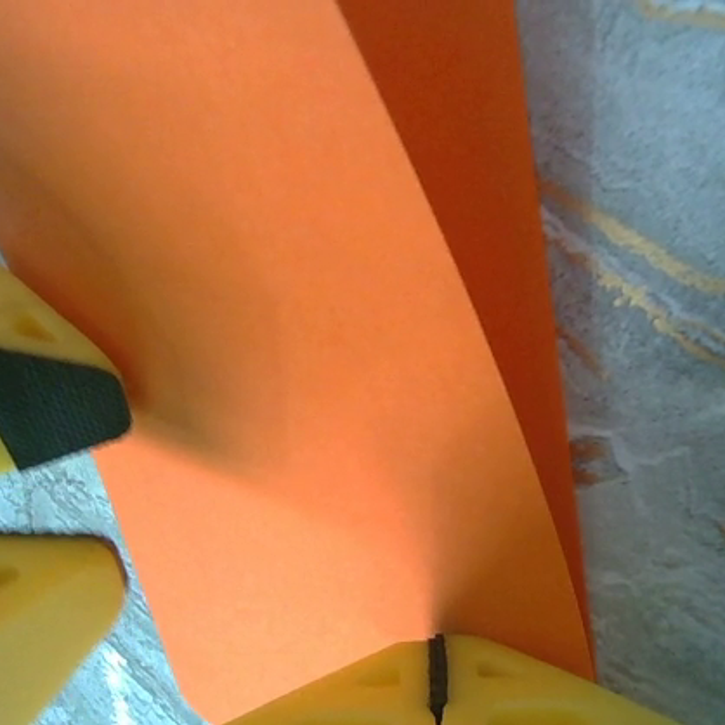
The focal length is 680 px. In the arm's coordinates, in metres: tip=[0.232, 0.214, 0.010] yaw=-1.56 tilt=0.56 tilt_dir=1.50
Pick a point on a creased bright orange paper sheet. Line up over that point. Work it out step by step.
Creased bright orange paper sheet: pixel (189, 172)
Spot straight below the gripper: (447, 664)
Gap right in the image ≈ -0.034 m
Gap up in the image ≈ 0.065 m
Image right, in the arm's axes = (cos(yaw), sin(yaw)) = (cos(-1.56), sin(-1.56)) = (0.011, -1.000)
Image up, in the arm's axes = (-sin(yaw), cos(yaw)) = (1.000, 0.011)
Move = gap right · image right + gap up · image up = -0.034 · (0.011, -1.000) + 0.065 · (1.000, 0.011) = (0.065, 0.035) m
Goal = tip + move = (0.232, 0.214) + (0.065, 0.035) = (0.297, 0.249) m
Length of the move = √(0.065² + 0.035²) = 0.074 m
Lined up to begin with (within 0.02 m)? 0.074 ≥ 0.02, so no
